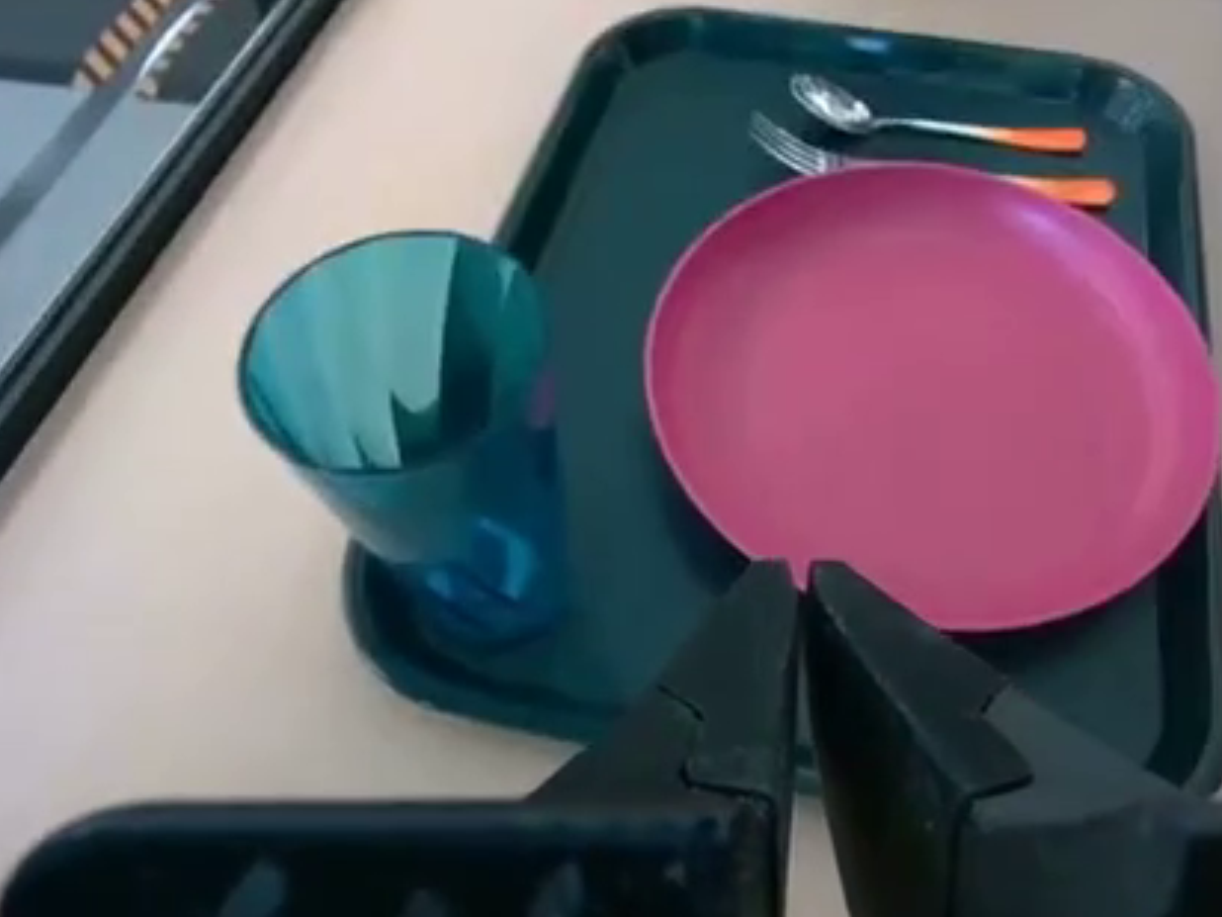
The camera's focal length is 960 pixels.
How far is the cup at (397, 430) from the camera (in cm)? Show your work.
Real span ≈ 13.8 cm
Edges: (381, 236), (413, 603)
Apparent span = √((413 - 381)² + (603 - 236)²) = 368 px
Depth = focal length × real span / apparent span = 960 × 13.8 / 368 = 36.0 cm
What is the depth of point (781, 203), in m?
0.520
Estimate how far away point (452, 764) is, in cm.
38.3
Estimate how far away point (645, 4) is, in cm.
68.9
